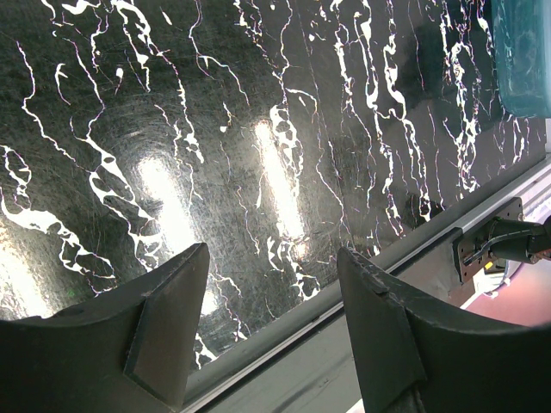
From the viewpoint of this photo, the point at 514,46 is 49.1 centimeters away.
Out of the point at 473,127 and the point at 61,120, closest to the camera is the point at 61,120.
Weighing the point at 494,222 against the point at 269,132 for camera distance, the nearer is the point at 269,132.
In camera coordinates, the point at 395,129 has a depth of 41.0 centimeters.
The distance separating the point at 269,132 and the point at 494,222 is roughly 41.2 centimeters.
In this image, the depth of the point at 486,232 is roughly 51.8 centimeters.
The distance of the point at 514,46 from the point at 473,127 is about 13.2 centimeters.
